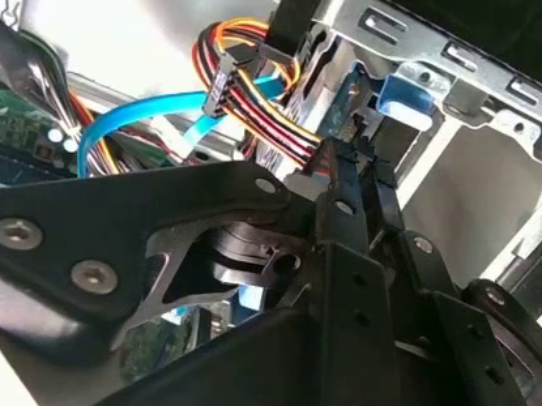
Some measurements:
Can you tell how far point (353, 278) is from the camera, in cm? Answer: Around 9.0cm.
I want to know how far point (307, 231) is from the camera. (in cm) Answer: Around 11.2cm.
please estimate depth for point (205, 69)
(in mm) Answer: Around 156mm.
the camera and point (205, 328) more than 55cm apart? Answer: No.
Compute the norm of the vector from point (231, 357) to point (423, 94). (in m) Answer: Around 0.106m.
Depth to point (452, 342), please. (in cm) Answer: Around 8.6cm.
